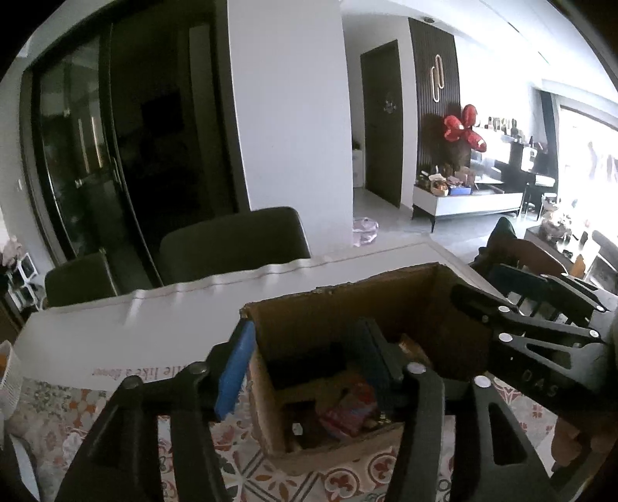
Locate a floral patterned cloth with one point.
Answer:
[68,416]

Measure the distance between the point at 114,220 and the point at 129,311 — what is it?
1.123 m

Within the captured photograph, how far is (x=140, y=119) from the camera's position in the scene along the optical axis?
0.924 meters

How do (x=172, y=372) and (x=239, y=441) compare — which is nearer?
(x=239, y=441)

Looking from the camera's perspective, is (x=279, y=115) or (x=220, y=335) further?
(x=279, y=115)

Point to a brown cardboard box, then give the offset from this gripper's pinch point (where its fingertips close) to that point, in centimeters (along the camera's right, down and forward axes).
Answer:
[347, 305], offset (4.4, 1.0, 11.7)

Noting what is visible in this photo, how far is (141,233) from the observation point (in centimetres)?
124.2

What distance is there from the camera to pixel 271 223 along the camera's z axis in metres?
0.569

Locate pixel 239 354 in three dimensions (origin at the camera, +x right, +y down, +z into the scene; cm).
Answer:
(-2.9, 3.9, 9.4)

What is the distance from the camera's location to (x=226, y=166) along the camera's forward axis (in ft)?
3.829

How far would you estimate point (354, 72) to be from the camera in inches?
102.42

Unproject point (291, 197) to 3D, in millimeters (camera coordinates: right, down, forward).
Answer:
(-83, -356, 1272)

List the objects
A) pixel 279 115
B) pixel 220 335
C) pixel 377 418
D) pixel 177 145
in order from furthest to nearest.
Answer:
pixel 177 145, pixel 279 115, pixel 220 335, pixel 377 418

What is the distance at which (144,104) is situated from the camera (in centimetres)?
89.0

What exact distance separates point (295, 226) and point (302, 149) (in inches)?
29.60

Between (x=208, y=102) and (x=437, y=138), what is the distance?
2242 mm

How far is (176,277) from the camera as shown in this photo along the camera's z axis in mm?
527

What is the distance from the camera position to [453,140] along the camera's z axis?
6.358 ft

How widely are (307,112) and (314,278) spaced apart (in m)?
0.965
